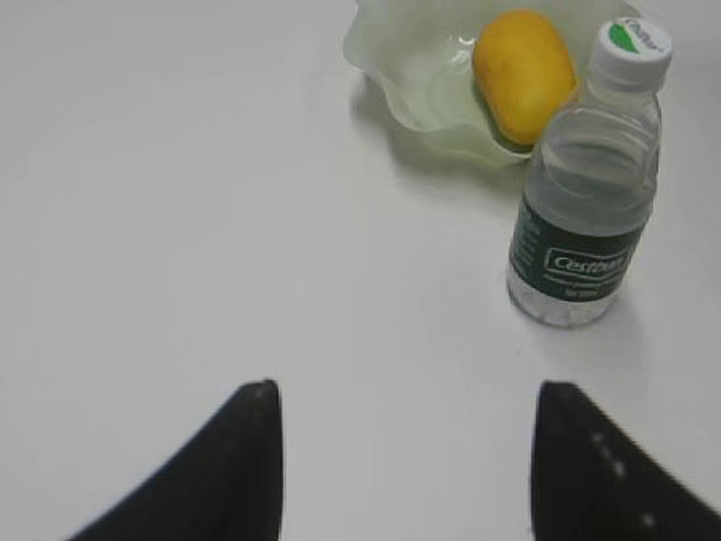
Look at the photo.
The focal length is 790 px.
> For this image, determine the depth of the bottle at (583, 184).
Approximately 35.3 cm
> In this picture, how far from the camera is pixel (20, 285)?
Approximately 44.0 cm
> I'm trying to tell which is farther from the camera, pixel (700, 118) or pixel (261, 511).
Pixel (700, 118)
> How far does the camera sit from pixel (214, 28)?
Approximately 60.1 cm
